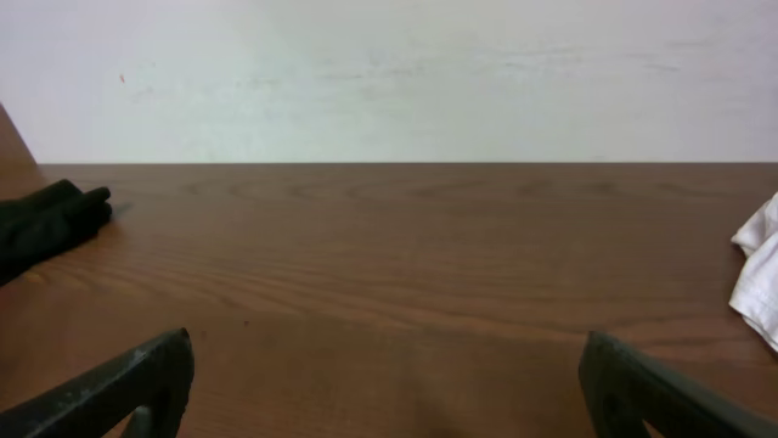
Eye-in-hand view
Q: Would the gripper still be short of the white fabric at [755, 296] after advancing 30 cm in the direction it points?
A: no
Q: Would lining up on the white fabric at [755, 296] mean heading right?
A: yes
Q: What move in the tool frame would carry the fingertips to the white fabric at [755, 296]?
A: 27.4 cm right / 10.3 cm down / 17.1 cm forward
